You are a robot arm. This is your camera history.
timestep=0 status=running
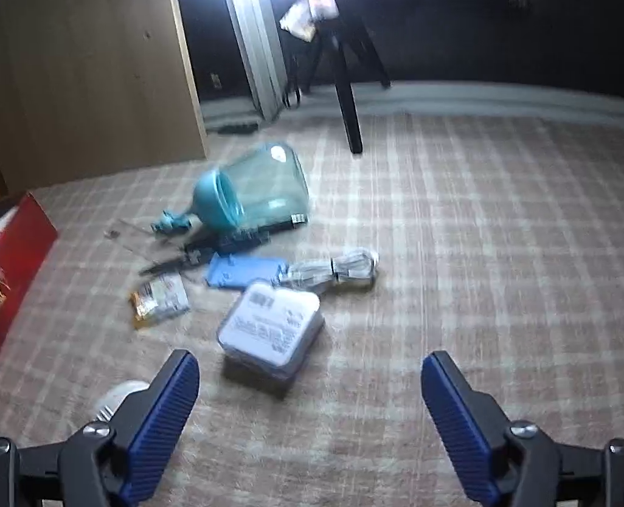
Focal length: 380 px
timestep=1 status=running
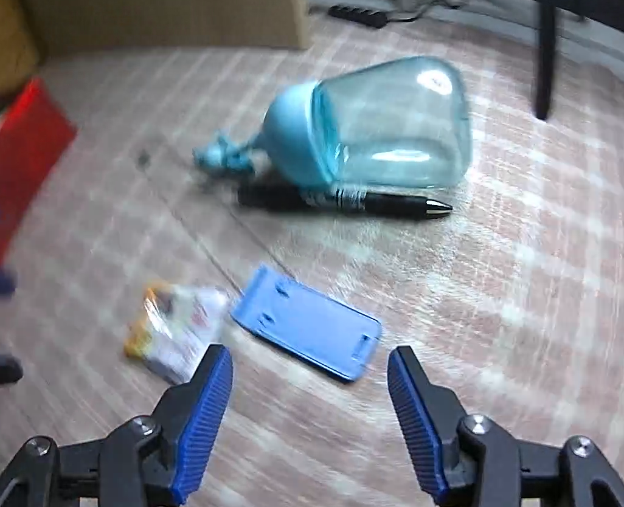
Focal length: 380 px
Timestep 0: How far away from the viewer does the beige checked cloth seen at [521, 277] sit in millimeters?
301 millimetres
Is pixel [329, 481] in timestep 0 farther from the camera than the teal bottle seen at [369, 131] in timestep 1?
yes
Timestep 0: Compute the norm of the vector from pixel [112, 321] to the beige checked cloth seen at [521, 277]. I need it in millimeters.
401 millimetres
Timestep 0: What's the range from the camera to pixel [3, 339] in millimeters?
346 millimetres
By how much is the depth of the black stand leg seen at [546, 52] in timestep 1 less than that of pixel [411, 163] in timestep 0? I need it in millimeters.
232 millimetres
